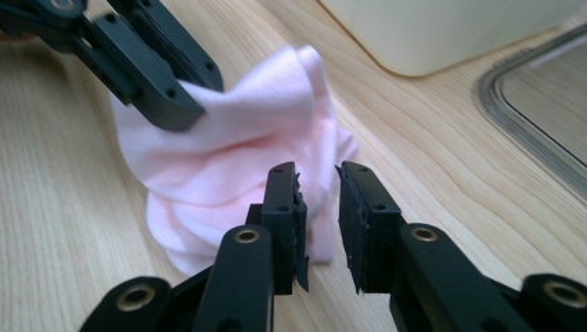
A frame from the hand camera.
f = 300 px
How far is the cloth at (236,139) away from pixel (172,97)?
a: 2.5 cm
b: 1.2 cm
a
Is the cloth at (236,139) nearer than 5.1 cm to the camera or not?
a: No
b: Yes
a
How much further from the lens than pixel (172,97) is pixel (371,26)?
a: 6.4 cm
b: 9.1 cm
b
Please give distance of pixel (148,129) from pixel (292,119).
a: 1.1 cm
b: 2.9 cm
c: 1.7 cm
d: 4.8 cm
d
Report the depth value at pixel (380,216).
a: 12.2 cm
b: 6.8 cm
b
Do you think pixel (292,119) or pixel (254,22) is closer to the camera?
a: pixel (254,22)
b: pixel (292,119)
b
Can you tell how far pixel (148,129) is from the camera?
a: 5.0 cm
b: 9.9 cm
b
